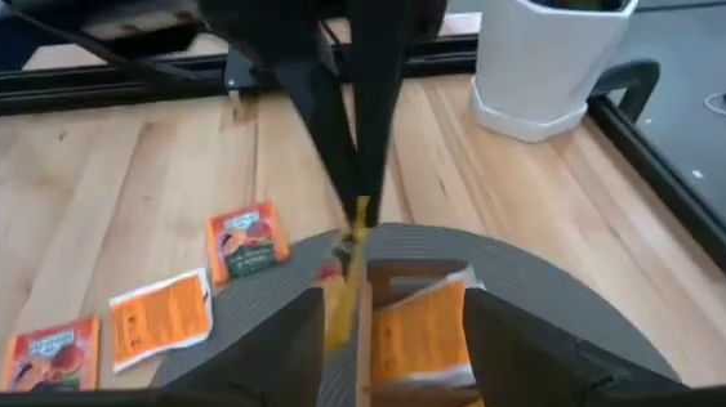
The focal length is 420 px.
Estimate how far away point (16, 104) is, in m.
0.502
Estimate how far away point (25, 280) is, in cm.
34.9
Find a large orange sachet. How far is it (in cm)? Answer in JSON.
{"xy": [246, 236], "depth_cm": 37.1}
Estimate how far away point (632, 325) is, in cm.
31.0
